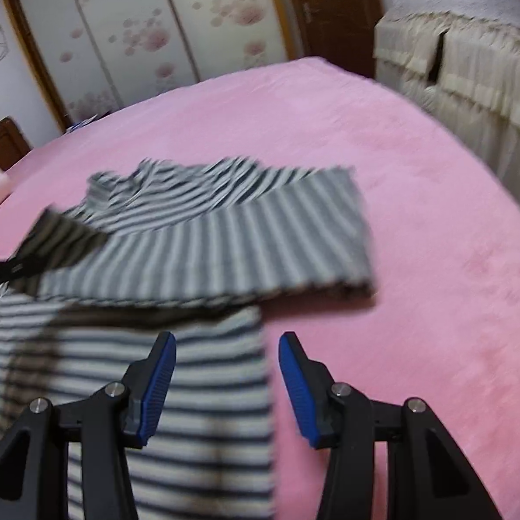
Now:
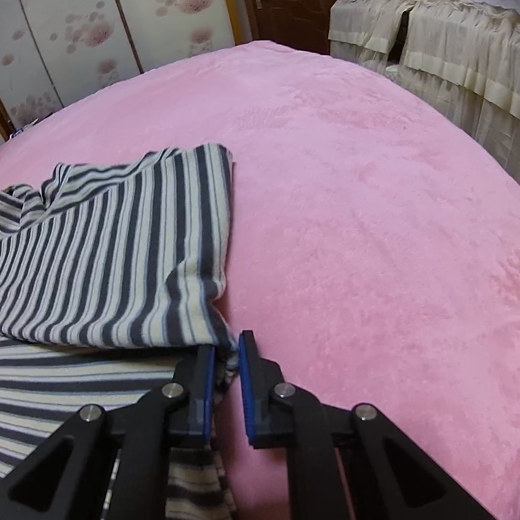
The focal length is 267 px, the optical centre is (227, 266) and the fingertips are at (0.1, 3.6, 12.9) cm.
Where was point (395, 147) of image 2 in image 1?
[404, 166]
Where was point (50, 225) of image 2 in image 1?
[144, 204]
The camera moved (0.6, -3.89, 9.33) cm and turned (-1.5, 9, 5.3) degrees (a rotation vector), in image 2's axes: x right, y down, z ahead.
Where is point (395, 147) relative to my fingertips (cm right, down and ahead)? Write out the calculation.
Same point in image 1: (404, 166)
Lens distortion: too large to triangulate
Depth ≈ 19.8 cm
Right of the camera ≈ 15.9 cm
Down from the camera ≈ -11.3 cm
From the fingertips = (right, down, depth) − fingertips = (15.9, -11.3, 19.8) − (0.1, 3.6, 12.9) = (15.8, -14.9, 6.9) cm
Between the fingers? no
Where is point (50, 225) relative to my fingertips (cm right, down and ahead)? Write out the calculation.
Same point in image 1: (144, 204)
Lens distortion: too large to triangulate
Depth ≈ 22.4 cm
Right of the camera ≈ -17.8 cm
Down from the camera ≈ -4.2 cm
From the fingertips = (right, down, depth) − fingertips = (-17.8, -4.2, 22.4) − (0.1, 3.6, 12.9) = (-17.9, -7.8, 9.5) cm
Between the fingers? no
